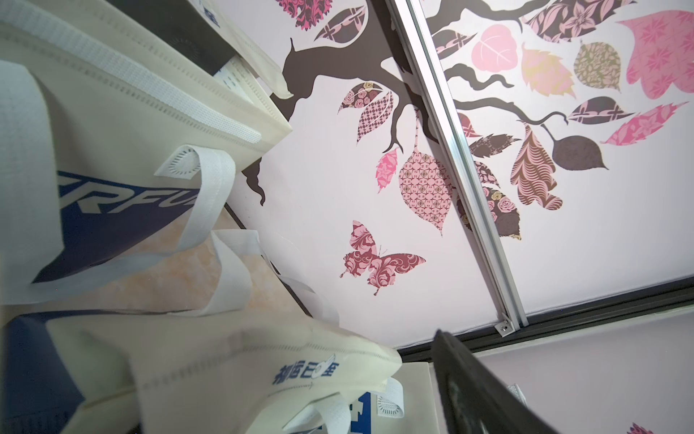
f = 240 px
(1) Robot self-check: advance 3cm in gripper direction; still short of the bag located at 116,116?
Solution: yes
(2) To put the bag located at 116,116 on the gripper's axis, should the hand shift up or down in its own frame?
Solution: You'd move up.
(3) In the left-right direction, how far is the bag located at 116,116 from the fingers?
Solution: It comes to 10.8cm to the left.
